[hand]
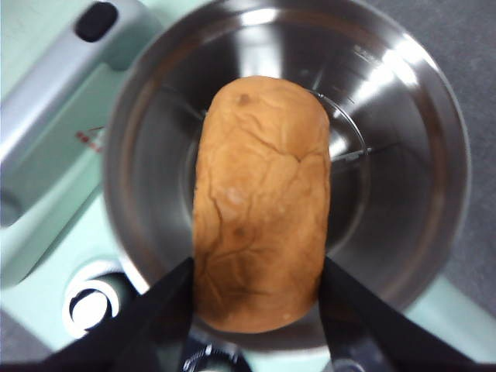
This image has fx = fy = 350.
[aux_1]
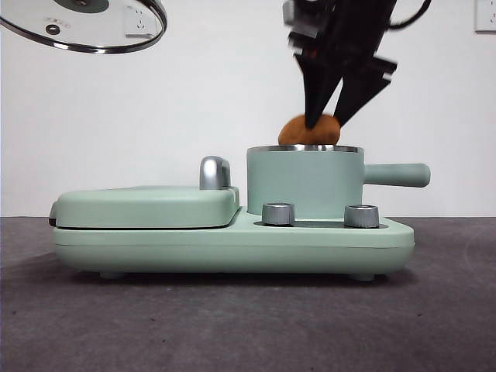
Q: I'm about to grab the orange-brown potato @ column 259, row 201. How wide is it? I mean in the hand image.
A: 0.043 meters
